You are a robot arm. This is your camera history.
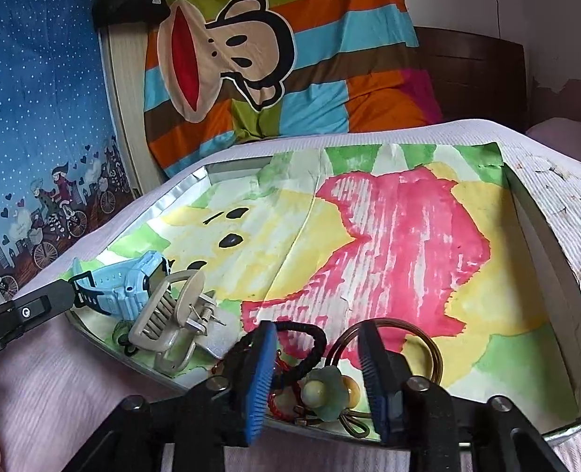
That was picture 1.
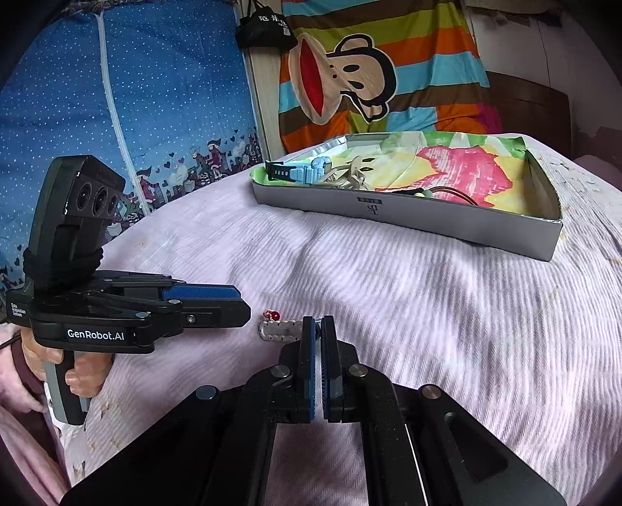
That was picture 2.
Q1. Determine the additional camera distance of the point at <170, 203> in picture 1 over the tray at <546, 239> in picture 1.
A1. The point at <170, 203> in picture 1 is more remote from the camera than the tray at <546, 239> in picture 1 by 17.7 cm.

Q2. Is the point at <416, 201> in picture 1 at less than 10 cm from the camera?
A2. No

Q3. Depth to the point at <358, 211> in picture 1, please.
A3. The point at <358, 211> in picture 1 is at a depth of 24.5 cm.

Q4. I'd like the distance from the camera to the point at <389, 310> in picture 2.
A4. The range from the camera to the point at <389, 310> in picture 2 is 13.5 cm.

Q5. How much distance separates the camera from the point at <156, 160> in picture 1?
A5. The camera's distance to the point at <156, 160> in picture 1 comes out to 129.0 cm.

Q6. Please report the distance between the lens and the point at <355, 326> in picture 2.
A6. The range from the camera to the point at <355, 326> in picture 2 is 13.1 cm.

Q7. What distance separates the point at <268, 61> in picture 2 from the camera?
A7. The camera is separated from the point at <268, 61> in picture 2 by 106.7 cm.

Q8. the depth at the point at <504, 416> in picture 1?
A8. The camera sees the point at <504, 416> in picture 1 at a depth of 4.8 cm.

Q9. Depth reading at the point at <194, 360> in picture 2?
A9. Looking through the camera, the point at <194, 360> in picture 2 is about 14.4 cm away.

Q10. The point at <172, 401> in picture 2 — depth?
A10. The z-distance from the camera to the point at <172, 401> in picture 2 is 11.0 cm.

